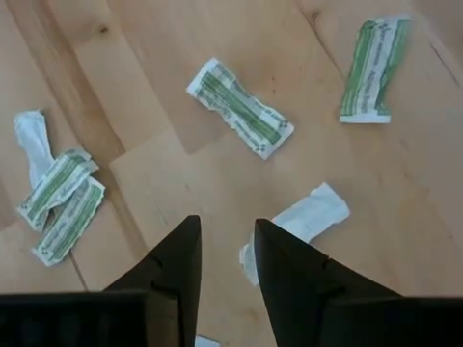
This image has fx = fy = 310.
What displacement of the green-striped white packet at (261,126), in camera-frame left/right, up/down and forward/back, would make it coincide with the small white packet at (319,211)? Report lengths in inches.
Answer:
Right by 1.0 in, down by 1.7 in and back by 0.4 in.
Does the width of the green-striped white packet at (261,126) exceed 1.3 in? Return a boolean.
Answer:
False
